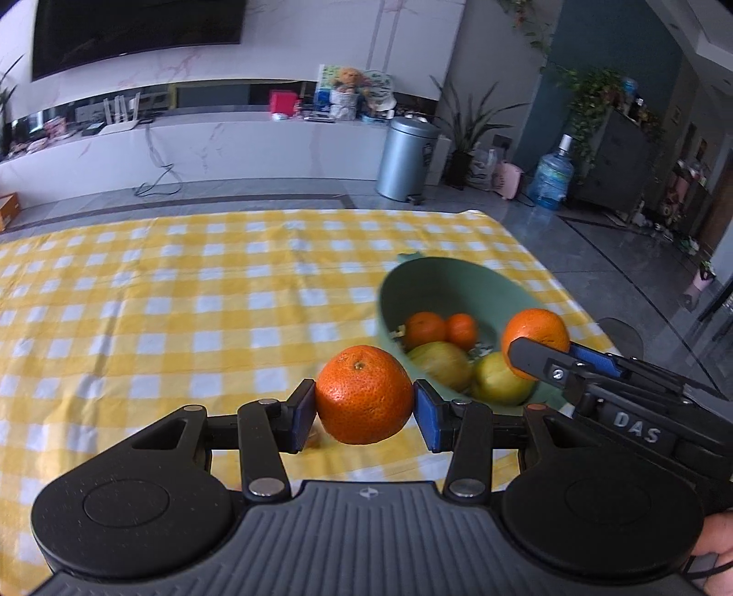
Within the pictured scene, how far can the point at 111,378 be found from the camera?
0.260 meters

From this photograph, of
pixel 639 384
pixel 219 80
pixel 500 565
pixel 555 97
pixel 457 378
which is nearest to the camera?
pixel 500 565

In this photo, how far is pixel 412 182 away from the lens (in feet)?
5.323

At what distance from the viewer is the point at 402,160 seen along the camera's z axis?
1.540 meters

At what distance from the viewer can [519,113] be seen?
2021mm

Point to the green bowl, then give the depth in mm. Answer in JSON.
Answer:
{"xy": [458, 280], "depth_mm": 387}

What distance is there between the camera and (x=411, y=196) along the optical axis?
65.89 inches

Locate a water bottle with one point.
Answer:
(552, 177)

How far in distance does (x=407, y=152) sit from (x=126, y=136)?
1374mm

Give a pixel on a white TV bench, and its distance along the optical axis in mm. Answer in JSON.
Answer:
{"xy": [229, 147], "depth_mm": 1426}

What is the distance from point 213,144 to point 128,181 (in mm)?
480

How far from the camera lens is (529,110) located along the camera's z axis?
200.9 cm

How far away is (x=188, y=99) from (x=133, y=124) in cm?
33.7

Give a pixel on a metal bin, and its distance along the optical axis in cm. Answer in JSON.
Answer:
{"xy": [408, 158], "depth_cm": 153.0}

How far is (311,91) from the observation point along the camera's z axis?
159.7 centimetres

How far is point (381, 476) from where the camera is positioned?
25.9cm

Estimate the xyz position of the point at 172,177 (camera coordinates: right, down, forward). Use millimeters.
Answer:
(-963, -636, 1401)

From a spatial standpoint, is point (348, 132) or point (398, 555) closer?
point (398, 555)

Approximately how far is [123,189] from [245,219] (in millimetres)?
1386

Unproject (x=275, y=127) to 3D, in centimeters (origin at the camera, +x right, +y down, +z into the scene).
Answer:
(-44.7, -86.1, 144.4)

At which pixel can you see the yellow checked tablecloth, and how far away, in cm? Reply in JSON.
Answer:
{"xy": [161, 312], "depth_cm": 33.8}
